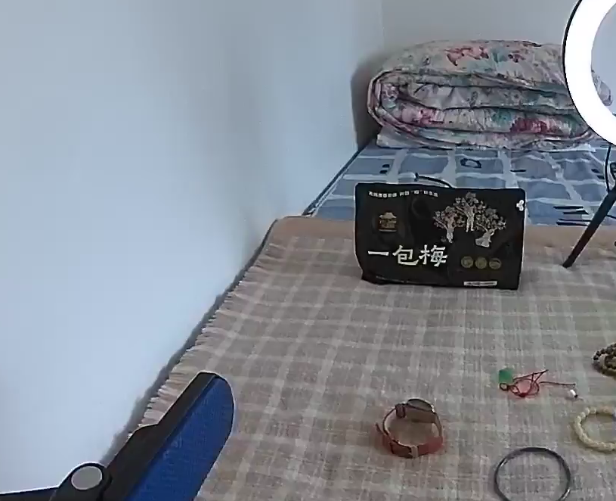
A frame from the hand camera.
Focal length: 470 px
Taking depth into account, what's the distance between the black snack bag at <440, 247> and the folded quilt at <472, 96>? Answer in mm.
Roughly 843 mm.
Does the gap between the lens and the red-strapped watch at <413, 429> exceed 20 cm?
Yes.
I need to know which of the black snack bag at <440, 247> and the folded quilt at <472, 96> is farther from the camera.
The folded quilt.
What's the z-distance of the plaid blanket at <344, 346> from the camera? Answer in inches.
Roughly 22 in.
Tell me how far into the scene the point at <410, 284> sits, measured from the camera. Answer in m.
Roughly 0.66 m.
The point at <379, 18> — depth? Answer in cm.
Roughly 164 cm.
